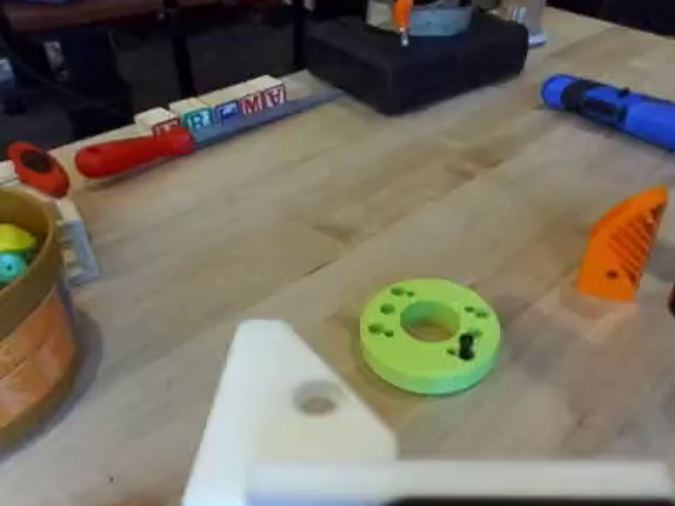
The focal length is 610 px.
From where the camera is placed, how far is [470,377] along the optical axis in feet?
1.17

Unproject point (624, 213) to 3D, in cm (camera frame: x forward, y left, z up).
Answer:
(38.3, -18.9, 2.6)

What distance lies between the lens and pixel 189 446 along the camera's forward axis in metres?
0.34

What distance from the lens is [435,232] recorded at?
492mm

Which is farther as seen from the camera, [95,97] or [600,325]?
[95,97]

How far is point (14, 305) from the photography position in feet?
0.99

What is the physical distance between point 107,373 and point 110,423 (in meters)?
0.04

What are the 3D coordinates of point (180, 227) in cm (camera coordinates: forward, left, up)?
(50.6, 12.6, 2.1)

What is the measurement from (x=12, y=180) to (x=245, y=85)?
0.902ft

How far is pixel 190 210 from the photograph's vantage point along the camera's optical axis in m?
0.53

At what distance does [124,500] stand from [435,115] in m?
0.49

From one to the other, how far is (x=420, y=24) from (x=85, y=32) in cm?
102.4

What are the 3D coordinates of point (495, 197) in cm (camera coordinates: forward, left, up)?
(53.2, -14.2, 5.0)

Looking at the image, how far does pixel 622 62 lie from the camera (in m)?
0.79

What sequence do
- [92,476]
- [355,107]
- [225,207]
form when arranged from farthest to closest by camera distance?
[355,107], [225,207], [92,476]

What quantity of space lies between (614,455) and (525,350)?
0.278ft

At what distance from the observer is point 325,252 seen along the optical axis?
474mm

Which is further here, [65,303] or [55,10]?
[55,10]

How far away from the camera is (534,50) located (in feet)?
2.71

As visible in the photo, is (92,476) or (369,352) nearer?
(92,476)

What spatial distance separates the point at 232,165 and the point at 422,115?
22.0 centimetres

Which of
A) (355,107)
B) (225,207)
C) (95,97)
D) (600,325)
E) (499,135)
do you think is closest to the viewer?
(600,325)

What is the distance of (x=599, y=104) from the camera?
62.0cm
